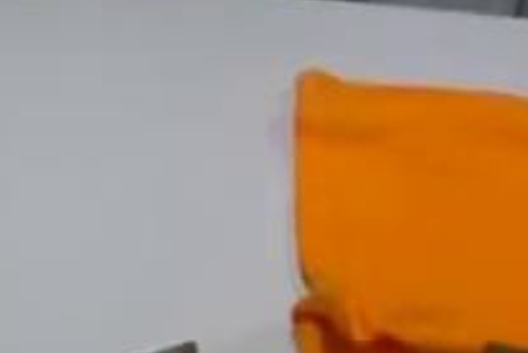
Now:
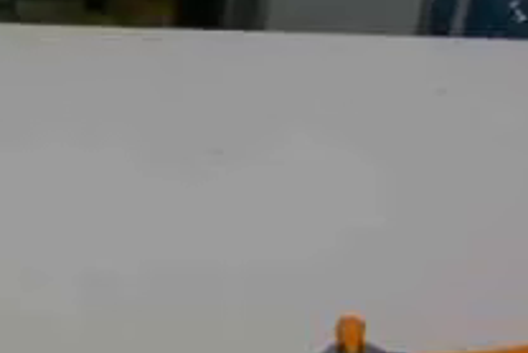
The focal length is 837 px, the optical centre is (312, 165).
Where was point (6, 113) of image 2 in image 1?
[144, 25]
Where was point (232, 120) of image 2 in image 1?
[303, 42]
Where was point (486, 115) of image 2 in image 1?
[496, 56]
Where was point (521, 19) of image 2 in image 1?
out of view
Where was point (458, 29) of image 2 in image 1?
out of view
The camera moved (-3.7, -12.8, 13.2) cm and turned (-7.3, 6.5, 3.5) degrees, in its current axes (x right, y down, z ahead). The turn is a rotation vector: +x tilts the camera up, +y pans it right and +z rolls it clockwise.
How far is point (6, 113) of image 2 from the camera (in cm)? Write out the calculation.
In image 1: (144, 25)
Lens distortion: small
With the camera's turn undone = (144, 25) rotated by (7.3, -6.5, -3.5) degrees = (23, -80)
Shift in y = -80 - 113 = -193 px
Pixels from centre = -80 - 165 = -245 px
Depth = (focal length * move down - pixels from centre * move ahead) / shift = (837 * (-12.8) - (-245) * 13.2) / (-193) = (-10713.6 - (-3234)) / (-193) = -7479.6 / (-193) = 38.8 cm
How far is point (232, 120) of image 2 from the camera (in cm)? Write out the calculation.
In image 1: (303, 42)
Lens distortion: small
With the camera's turn undone = (303, 42) rotated by (7.3, -6.5, -3.5) degrees = (195, -67)
Shift in y = -67 - 120 = -187 px
Pixels from centre = -67 - 165 = -232 px
Depth = (focal length * move down - pixels from centre * move ahead) / shift = (837 * (-12.8) - (-232) * 13.2) / (-187) = (-10713.6 - (-3062.4)) / (-187) = -7651.2 / (-187) = 40.9 cm
